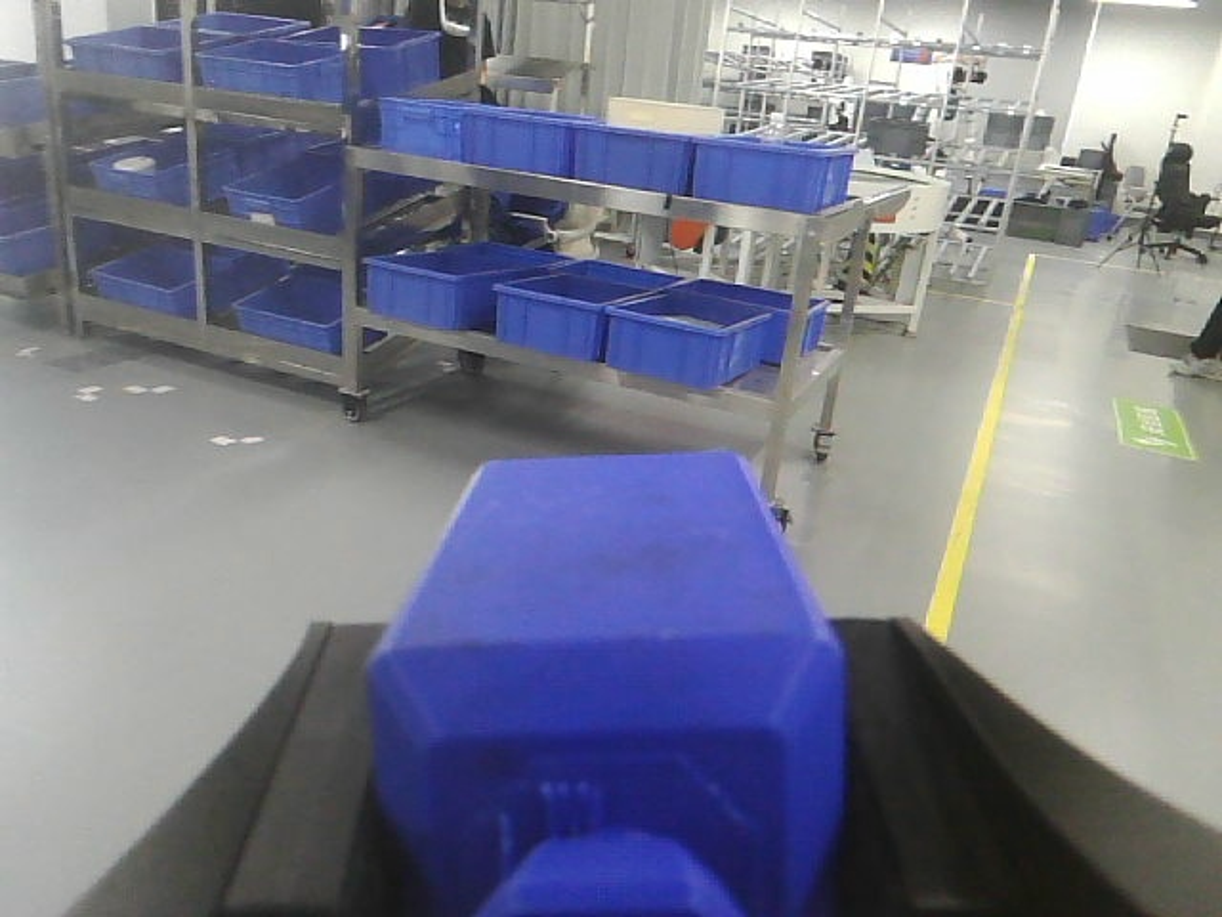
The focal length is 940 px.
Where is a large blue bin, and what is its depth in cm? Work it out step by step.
Position in the image: (608, 660)
Edges: (369, 684), (842, 684)
Span in pixels = 842 - 369 = 473 px
Actual span ≈ 3.9 cm
Distance = focal length · actual span / span in pixels = 940 · 3.9 / 473 = 7.8 cm
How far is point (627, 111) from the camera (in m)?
2.906
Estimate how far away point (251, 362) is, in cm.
331.7
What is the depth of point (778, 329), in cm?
272.9
